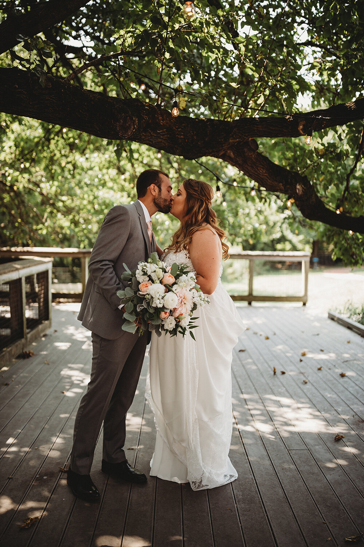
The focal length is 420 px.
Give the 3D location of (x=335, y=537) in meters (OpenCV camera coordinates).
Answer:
(0.89, 1.53, 2.42)

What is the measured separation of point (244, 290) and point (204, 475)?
771 cm

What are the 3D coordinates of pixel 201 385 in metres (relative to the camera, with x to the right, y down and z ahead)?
(0.14, 0.82, 3.03)

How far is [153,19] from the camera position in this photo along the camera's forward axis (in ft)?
11.3

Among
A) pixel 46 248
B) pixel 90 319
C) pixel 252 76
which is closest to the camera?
pixel 90 319

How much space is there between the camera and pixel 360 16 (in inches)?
145

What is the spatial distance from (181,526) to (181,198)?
2190 millimetres

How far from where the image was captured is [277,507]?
2715mm

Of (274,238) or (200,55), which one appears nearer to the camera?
(200,55)

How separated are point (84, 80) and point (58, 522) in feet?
24.2

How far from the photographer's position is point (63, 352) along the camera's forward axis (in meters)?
6.16

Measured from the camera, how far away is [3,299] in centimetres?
545

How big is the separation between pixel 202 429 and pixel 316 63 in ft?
14.6

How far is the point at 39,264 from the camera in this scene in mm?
6715

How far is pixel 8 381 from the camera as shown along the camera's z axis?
490 cm

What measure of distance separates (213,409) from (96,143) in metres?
6.39

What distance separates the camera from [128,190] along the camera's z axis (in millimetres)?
9477

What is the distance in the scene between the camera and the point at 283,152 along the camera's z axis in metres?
5.62

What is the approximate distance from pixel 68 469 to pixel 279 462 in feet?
5.27

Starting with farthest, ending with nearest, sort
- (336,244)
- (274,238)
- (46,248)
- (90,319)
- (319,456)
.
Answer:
(274,238)
(46,248)
(336,244)
(319,456)
(90,319)

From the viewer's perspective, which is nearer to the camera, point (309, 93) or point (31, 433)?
point (31, 433)

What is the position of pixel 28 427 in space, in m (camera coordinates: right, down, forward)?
(-1.40, 1.40, 3.78)
